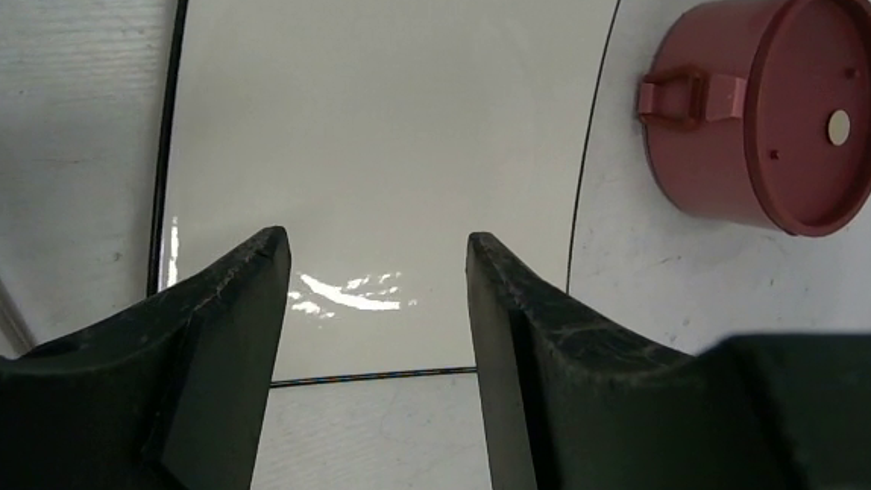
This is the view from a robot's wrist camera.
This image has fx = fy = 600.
**What's the range from the camera to the white square plate seen at (386,65)?**
I'd say 27.2 centimeters.

**Is the red disc lid seen at (821,84) leftwards compared to the claw?**
no

**Measured only along the gripper's pointing direction, how far away from the fingertips is the red disc lid seen at (821,84)?**
About 18.2 centimeters.

